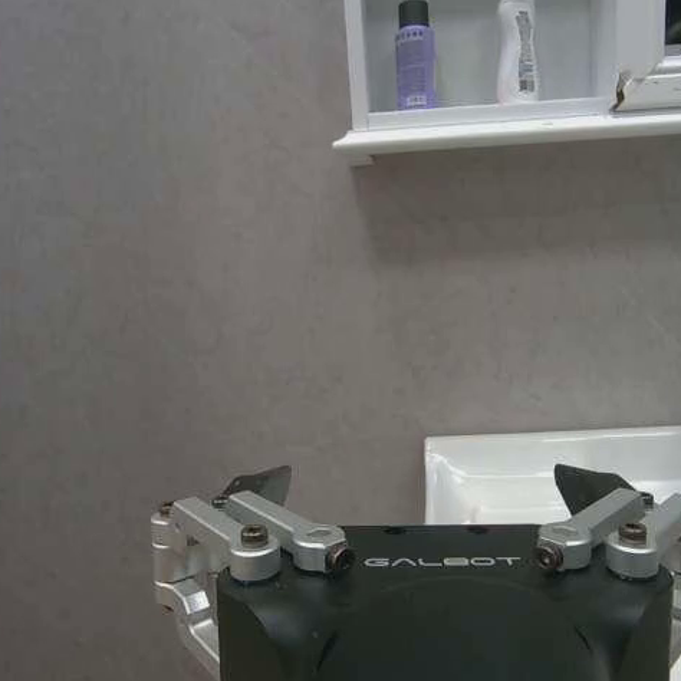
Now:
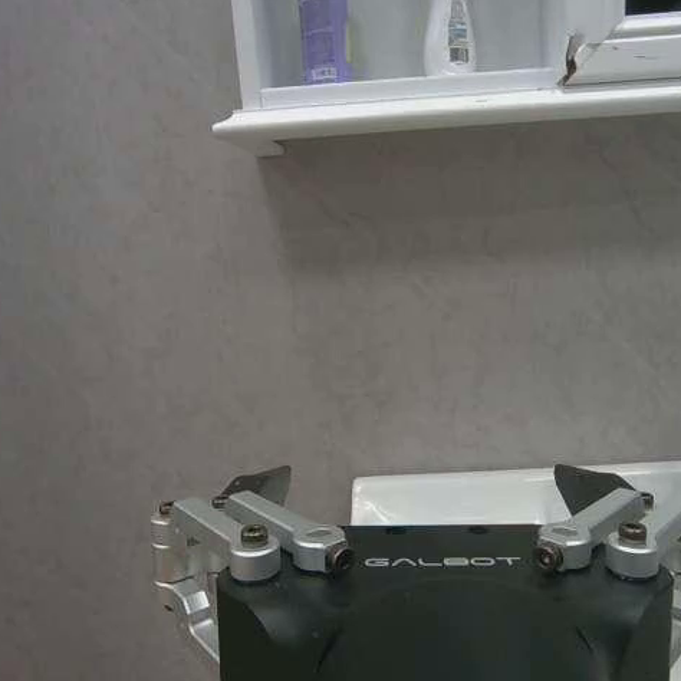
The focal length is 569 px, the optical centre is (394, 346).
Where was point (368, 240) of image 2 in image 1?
[442, 236]
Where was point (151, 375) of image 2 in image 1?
[254, 350]
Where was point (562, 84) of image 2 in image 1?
[613, 110]
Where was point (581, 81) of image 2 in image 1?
[628, 108]
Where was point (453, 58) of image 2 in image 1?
[521, 88]
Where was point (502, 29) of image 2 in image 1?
[557, 61]
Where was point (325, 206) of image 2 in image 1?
[406, 207]
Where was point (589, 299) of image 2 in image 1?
[627, 286]
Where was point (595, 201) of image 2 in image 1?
[633, 204]
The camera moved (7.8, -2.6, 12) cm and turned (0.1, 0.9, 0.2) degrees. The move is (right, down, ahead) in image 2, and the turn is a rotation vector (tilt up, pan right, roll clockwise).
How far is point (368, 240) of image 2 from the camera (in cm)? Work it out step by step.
Same point in image 1: (442, 236)
Lens distortion: small
With the camera's turn undone = (442, 236) rotated by (-0.1, -0.9, -0.2) degrees = (433, 237)
Shift in x = 433 - 368 = 65 px
Pixels from centre = 433 - 394 = 39 px
Depth = (focal length * move right - pixels from centre * move ahead) / shift = (569 * 7.8 - 39 * 12) / 65 = (4438.2 - 468) / 65 = 3970.2 / 65 = 61.1 cm
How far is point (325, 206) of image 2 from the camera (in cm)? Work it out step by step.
Same point in image 1: (406, 207)
Lens distortion: small
With the camera's turn undone = (406, 207) rotated by (-0.1, -0.9, -0.2) degrees = (397, 208)
Shift in x = 397 - 325 = 72 px
Pixels from centre = 397 - 394 = 3 px
Depth = (focal length * move right - pixels from centre * move ahead) / shift = (569 * 7.8 - 3 * 12) / 72 = (4438.2 - 36) / 72 = 4402.2 / 72 = 61.1 cm
